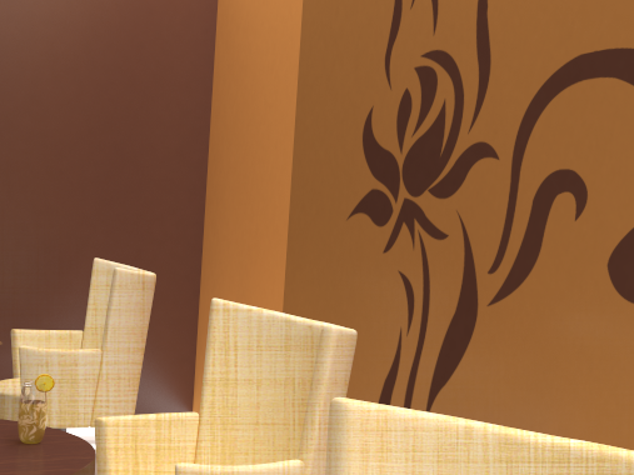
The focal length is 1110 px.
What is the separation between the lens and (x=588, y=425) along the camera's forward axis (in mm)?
2641

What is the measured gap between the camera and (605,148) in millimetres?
2640

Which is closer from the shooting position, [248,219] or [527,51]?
[527,51]

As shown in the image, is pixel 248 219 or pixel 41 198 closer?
pixel 248 219

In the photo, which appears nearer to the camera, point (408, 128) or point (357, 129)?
point (408, 128)

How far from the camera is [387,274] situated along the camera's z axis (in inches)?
151

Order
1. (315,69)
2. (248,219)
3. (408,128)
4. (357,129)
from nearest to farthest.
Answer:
1. (408,128)
2. (357,129)
3. (315,69)
4. (248,219)

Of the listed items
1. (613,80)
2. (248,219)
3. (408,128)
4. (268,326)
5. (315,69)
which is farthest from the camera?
(248,219)

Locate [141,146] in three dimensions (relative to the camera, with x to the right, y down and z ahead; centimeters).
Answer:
(-97, -50, 618)

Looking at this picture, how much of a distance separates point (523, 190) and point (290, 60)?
86.7 inches

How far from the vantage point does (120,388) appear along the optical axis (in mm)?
4679

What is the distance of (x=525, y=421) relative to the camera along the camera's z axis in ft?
9.55

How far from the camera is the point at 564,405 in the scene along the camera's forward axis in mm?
2742

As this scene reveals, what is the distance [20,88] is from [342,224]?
247 centimetres

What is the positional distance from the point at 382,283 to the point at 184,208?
261 centimetres

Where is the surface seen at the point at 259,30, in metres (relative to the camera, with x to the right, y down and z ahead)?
(-0.28, -1.01, 5.48)

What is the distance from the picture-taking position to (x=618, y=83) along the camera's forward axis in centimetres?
261

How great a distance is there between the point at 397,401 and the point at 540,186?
1.09 meters

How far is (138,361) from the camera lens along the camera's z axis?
15.7 ft

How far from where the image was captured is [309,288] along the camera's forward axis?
4.58 m

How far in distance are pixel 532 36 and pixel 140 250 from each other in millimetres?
3610

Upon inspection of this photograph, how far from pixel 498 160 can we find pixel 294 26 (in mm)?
2052

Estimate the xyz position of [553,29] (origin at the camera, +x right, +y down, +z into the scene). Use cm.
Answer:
(62, -54, 290)
